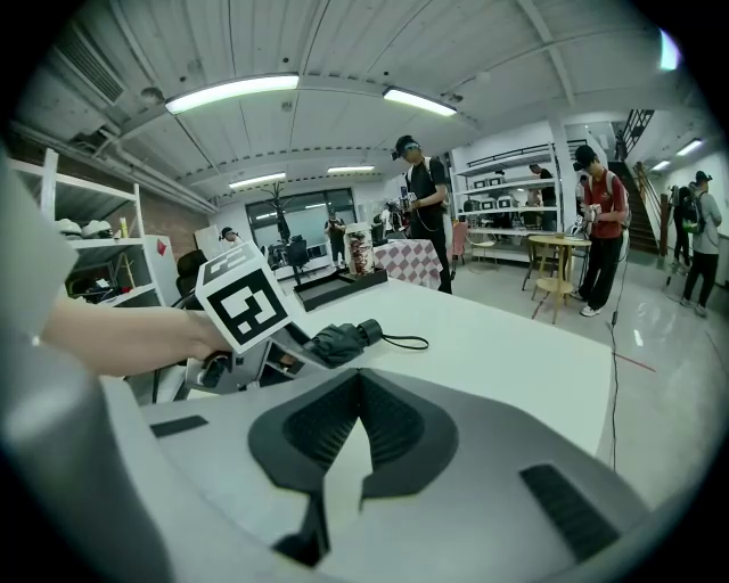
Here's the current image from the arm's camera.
> So how far is the spot at (521, 239) from the spot at (375, 360) (m)?
4.56 meters
> So how far is the spot at (504, 367) from the spot at (213, 239) (m)?
4.73 meters
> So how far is the spot at (305, 207) from the spot at (494, 185) (m)?
4.71 meters
> Along the viewing direction, how far away is the spot at (521, 239) (m)?
2.95 meters
> What depth does the camera see the spot at (375, 360) at (m)?
0.25 meters
> From where the camera sits, does the spot at (447, 162) lie nearer than the spot at (213, 239)?
No
> The spot at (494, 185) is how far from the camera (m)?
2.37 meters
